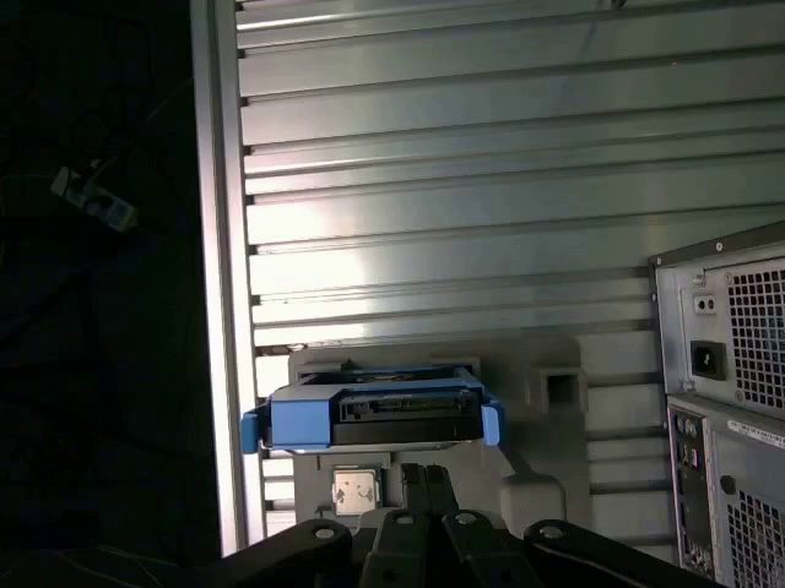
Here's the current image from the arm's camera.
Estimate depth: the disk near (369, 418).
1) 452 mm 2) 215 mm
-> 2
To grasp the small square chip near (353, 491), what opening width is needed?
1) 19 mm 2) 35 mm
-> 2
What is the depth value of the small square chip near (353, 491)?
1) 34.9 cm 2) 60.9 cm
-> 1
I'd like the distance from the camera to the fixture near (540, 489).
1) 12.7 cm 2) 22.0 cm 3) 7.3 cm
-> 2
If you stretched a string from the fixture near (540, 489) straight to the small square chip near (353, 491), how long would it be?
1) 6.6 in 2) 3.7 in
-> 1
